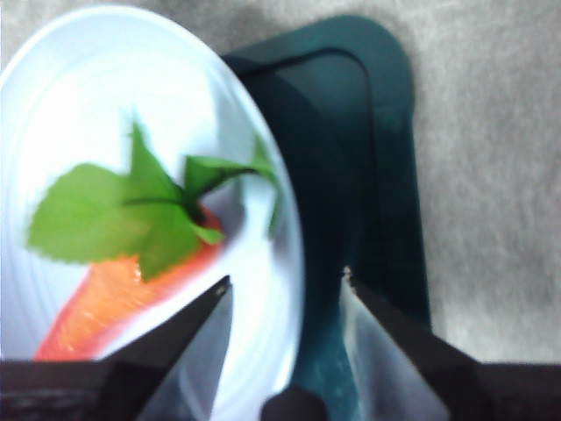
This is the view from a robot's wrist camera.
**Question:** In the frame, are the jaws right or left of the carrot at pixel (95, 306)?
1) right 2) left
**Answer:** 1)

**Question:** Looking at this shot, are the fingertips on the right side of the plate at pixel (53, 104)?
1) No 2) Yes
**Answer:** 2)

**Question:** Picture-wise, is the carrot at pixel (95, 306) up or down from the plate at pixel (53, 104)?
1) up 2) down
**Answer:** 2)

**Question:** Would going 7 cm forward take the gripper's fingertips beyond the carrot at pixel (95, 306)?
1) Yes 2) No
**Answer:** 1)

